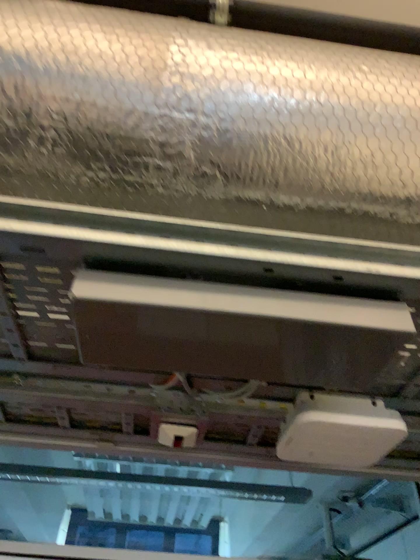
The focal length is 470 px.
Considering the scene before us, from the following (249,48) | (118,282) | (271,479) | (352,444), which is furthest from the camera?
(271,479)

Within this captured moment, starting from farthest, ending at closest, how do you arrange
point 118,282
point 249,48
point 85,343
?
point 249,48 > point 85,343 > point 118,282

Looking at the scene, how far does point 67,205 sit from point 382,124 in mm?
533

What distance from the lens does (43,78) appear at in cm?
74

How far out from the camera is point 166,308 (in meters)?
0.64

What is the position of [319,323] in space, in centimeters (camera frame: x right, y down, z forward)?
(15, 7, 65)

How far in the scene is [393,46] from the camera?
0.97 metres

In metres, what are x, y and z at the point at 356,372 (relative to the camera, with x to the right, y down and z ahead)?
(0.23, 0.15, 0.72)

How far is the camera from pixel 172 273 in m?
0.66

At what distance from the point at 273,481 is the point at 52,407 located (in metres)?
1.96

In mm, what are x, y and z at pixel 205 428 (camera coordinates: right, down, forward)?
(-8, 373, 1131)

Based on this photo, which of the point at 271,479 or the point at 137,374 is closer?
the point at 137,374

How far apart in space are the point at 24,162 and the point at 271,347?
0.49 metres

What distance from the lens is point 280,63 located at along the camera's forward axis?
2.65ft

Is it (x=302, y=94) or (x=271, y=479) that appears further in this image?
(x=271, y=479)

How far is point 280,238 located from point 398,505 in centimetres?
359

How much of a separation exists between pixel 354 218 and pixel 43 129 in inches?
20.8

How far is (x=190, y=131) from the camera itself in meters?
0.75

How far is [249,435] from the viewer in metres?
1.12

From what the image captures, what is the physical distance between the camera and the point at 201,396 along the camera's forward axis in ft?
3.19

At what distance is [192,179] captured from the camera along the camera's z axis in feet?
2.53

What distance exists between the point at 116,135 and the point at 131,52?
0.15 meters

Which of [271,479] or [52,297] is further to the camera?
[271,479]
